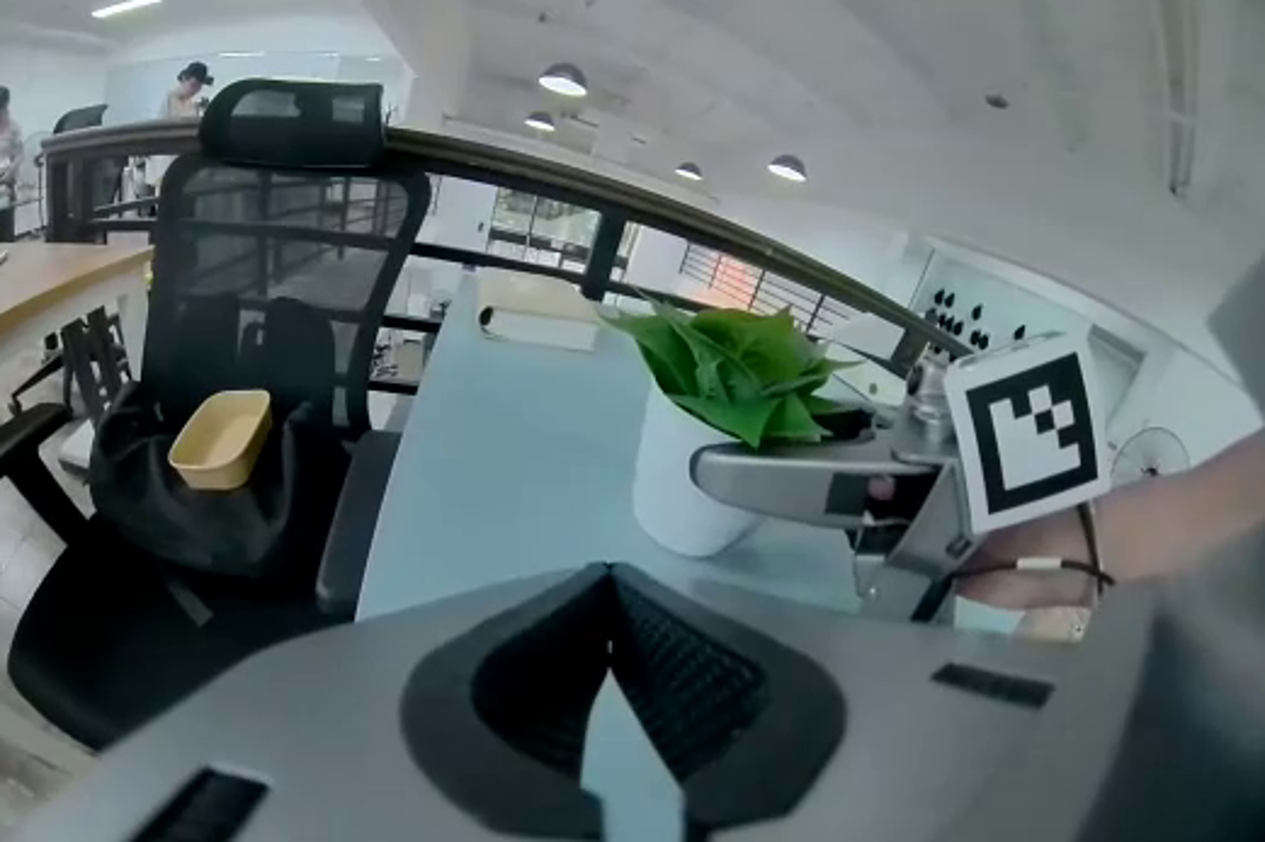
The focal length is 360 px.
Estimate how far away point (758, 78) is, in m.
3.682
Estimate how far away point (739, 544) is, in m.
0.241
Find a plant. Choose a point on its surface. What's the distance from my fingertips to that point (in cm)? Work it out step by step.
Where the fingertips would meet: at (622, 549), depth ≈ 11.0 cm
Plant: at (749, 374), depth ≈ 16.4 cm
Forward = object depth − fingertip depth = 16.4 − 11.0 = 5.4 cm
Right of the fingertips ≈ 6.3 cm
Down from the fingertips ≈ -5.7 cm
Total distance = √(forward² + right² + down²) = √(5.4² + 6.3² + (-5.7)²) = 10.1 cm
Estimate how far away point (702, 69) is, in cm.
387.8
